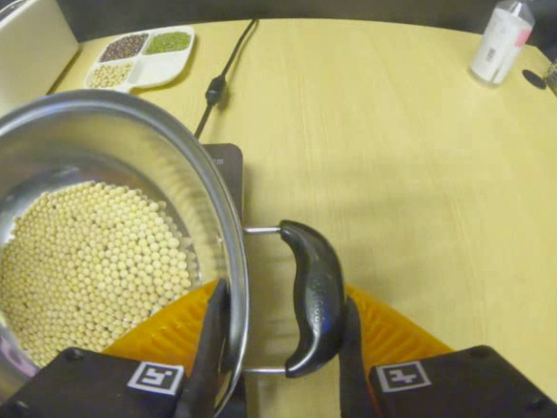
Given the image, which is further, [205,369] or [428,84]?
[428,84]

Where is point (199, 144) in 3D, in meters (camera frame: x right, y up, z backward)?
(-0.039, 0.035, -0.143)

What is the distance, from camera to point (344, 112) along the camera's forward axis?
32.5 cm

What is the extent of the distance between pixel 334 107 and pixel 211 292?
278mm

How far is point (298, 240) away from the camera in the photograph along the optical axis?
0.136 m

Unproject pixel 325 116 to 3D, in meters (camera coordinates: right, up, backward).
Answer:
(0.053, 0.115, -0.322)

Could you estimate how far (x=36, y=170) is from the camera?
7.47 inches

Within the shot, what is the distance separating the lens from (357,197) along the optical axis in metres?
0.282

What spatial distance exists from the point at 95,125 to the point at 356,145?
0.245m

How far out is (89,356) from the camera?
0.069 meters

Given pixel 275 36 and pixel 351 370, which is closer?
pixel 351 370

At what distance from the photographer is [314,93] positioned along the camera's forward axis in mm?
338

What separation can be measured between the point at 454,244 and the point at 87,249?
0.313 m

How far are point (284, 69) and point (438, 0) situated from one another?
0.332 meters

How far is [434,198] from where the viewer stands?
0.280m

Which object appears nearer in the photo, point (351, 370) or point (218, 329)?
point (351, 370)

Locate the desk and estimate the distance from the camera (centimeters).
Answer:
[426,176], 29.1 centimeters

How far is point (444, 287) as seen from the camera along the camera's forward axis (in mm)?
243
